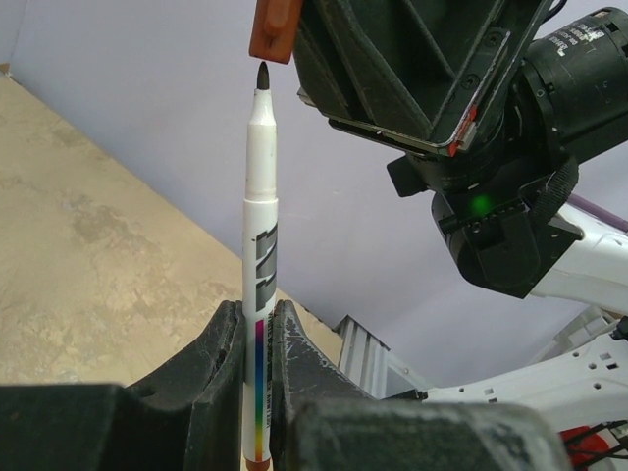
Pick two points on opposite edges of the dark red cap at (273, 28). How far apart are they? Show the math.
Actual size ≈ 1.0 cm
Endpoints: (253, 25), (295, 32)
Size in the image = √((295 − 253)² + (32 − 25)²) = 43 px
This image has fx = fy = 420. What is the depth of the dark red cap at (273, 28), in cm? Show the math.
Distance from the camera = focal length × actual size / size in the image = 420 × 1.0 / 43 = 9.8 cm
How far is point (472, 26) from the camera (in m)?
0.150
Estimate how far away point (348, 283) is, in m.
0.724
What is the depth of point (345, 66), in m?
0.133
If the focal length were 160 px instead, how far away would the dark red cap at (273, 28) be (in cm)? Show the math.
Distance from the camera = focal length × actual size / size in the image = 160 × 1.0 / 43 = 3.7 cm
